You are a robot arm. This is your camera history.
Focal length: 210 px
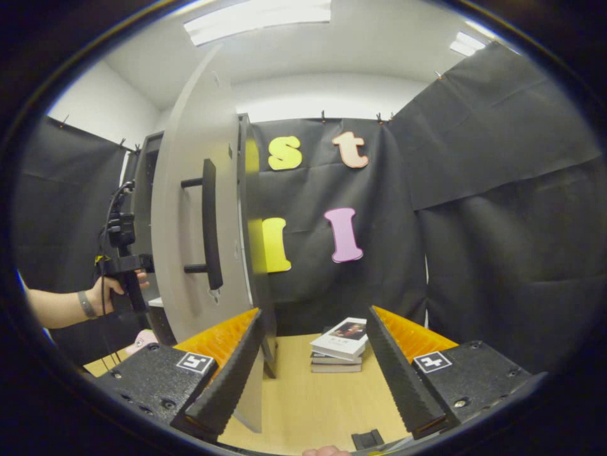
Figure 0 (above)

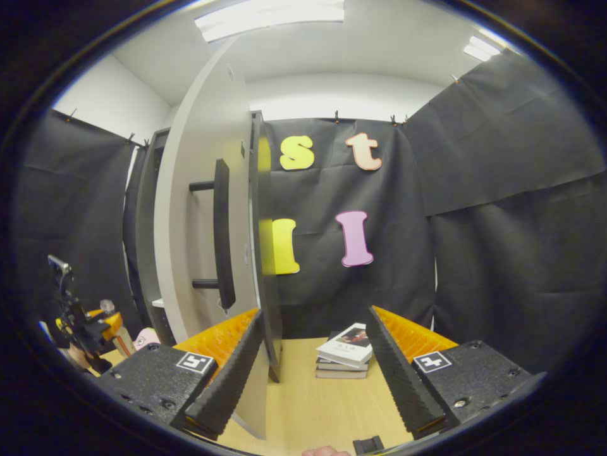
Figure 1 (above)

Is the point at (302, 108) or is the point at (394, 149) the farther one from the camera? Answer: Of the two, the point at (302, 108) and the point at (394, 149), the farther is the point at (302, 108).
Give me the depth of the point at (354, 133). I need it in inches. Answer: The estimated depth of the point at (354, 133) from the camera is 41.5 in.
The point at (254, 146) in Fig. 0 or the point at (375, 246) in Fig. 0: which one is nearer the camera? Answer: The nearer to the camera, of the point at (254, 146) in Fig. 0 and the point at (375, 246) in Fig. 0, is the point at (254, 146) in Fig. 0.
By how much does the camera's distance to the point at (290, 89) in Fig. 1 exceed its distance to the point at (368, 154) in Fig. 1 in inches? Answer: With the point at (368, 154) in Fig. 1 set to zero depth, the point at (290, 89) in Fig. 1 sits at 8.6 in.
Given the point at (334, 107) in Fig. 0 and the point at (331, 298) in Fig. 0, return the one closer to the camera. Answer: Of the point at (334, 107) in Fig. 0 and the point at (331, 298) in Fig. 0, the one in front from the camera's view is the point at (331, 298) in Fig. 0.
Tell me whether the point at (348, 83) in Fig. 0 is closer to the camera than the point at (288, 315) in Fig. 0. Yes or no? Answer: no
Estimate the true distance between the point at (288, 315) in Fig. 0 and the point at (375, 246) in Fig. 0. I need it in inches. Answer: From the point at (288, 315) in Fig. 0 to the point at (375, 246) in Fig. 0 it is 23.2 in.
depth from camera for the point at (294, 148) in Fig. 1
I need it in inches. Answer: From the lens, the point at (294, 148) in Fig. 1 is about 41.5 in away.
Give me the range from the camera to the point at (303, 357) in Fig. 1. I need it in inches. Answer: Measured from the camera, the point at (303, 357) in Fig. 1 is 27.4 in away.
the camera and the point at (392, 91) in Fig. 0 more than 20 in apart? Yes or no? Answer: yes
